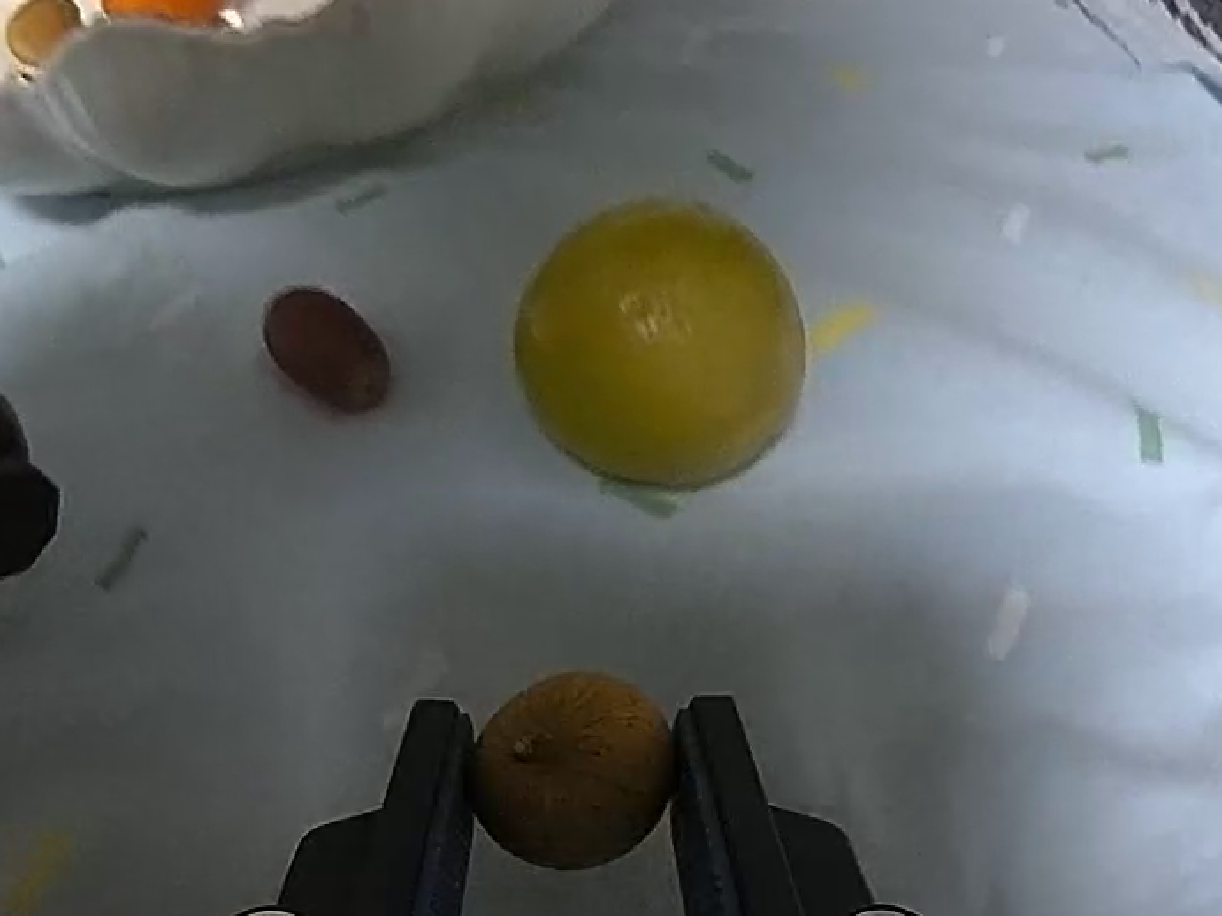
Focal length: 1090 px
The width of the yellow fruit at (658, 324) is 1.9 inches.
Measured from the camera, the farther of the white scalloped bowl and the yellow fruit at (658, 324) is the white scalloped bowl.
